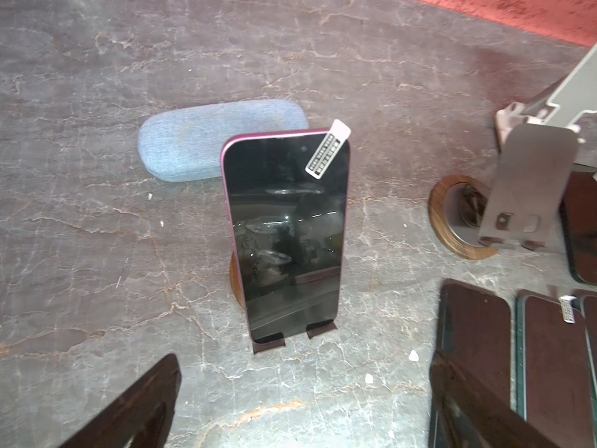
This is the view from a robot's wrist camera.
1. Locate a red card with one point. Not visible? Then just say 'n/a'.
n/a
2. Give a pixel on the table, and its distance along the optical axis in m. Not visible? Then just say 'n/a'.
(65, 155), 0.250m
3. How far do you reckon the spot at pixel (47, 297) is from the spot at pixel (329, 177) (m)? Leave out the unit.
0.250
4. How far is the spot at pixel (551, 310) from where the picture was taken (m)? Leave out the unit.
0.257
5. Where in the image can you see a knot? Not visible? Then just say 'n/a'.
n/a
